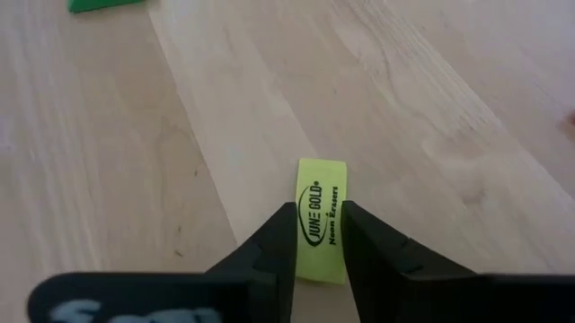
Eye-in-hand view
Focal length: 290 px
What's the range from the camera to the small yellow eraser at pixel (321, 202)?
~110mm
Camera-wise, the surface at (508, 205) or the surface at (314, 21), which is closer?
the surface at (508, 205)
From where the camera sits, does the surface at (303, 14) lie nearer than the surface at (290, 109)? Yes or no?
no
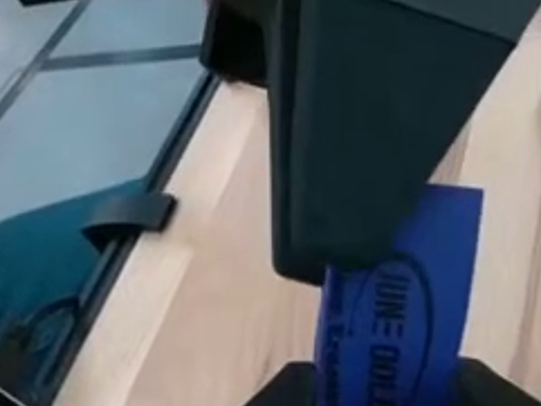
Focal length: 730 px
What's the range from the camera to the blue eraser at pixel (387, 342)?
~97mm
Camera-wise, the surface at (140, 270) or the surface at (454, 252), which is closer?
the surface at (454, 252)
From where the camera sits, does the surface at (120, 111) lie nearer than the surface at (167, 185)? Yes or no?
no
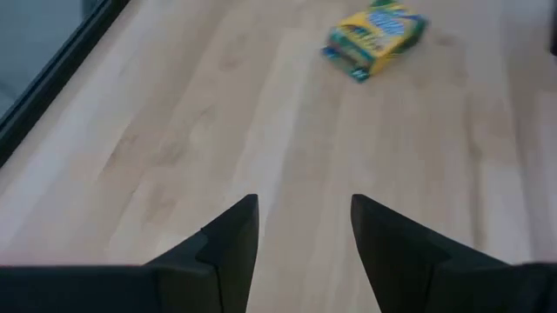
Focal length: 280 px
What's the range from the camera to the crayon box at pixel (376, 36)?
~338mm
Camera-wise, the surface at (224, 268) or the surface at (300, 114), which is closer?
the surface at (224, 268)
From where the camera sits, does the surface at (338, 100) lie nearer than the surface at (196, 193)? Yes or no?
no
